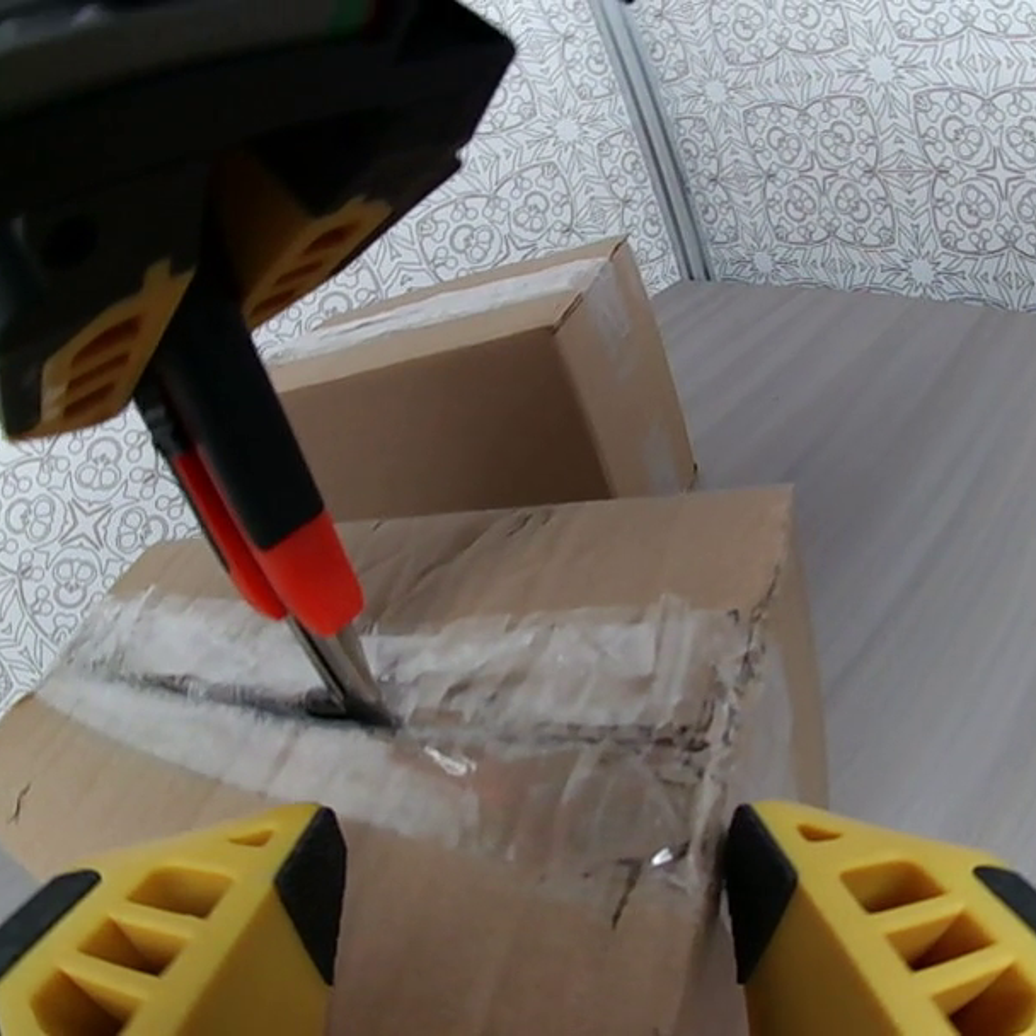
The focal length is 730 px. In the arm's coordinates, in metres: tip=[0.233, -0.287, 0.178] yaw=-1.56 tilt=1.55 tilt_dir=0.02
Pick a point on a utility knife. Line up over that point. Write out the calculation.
Utility knife: pixel (290, 554)
Spot straight below the gripper: (545, 846)
Offset right in the image ≈ -0.029 m
Offset up in the image ≈ 0.033 m
Image right, in the arm's axes = (cos(yaw), sin(yaw)) = (cos(-1.56), sin(-1.56)) = (0.011, -1.000)
Image up, in the arm's axes = (-sin(yaw), cos(yaw)) = (1.000, 0.011)
Move = offset right · image right + offset up · image up = -0.029 · (0.011, -1.000) + 0.033 · (1.000, 0.011) = (0.033, 0.029) m
Goal = tip + move = (0.233, -0.287) + (0.033, 0.029) = (0.266, -0.258) m
Distance to move = √(0.033² + 0.029²) = 0.044 m
Lined up before moving (within 0.02 m)? 0.044 ≥ 0.02, so no
